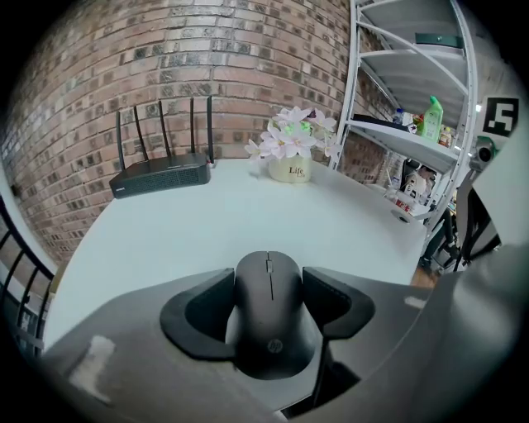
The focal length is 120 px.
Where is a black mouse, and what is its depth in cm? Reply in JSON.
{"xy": [273, 279], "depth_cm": 8.8}
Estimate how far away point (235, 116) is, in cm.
41.4
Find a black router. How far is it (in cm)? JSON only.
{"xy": [171, 171], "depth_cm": 22.6}
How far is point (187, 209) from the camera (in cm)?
19.5
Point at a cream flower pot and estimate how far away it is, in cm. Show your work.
Pixel: (294, 169)
Endpoints: (269, 168), (311, 168)
Size in pixels = 311 - 269 = 42 px
Physical size ≈ 11.6 cm
Distance = focal length × physical size / size in pixels = 120 × 11.6 / 42 = 33.1 cm
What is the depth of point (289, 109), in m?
0.465
